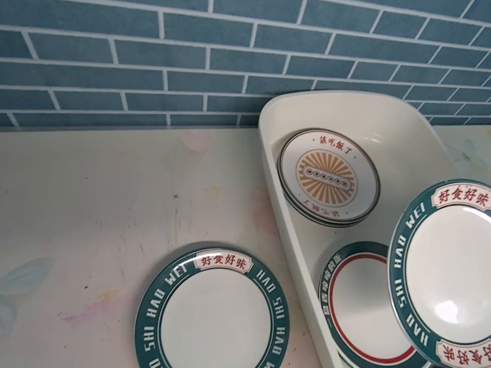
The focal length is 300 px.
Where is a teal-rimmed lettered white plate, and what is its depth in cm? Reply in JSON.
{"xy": [212, 319], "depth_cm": 38.1}
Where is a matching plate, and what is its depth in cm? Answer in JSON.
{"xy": [377, 351], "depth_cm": 40.0}
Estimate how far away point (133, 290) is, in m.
0.379
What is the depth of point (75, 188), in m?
0.422
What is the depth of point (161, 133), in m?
0.500
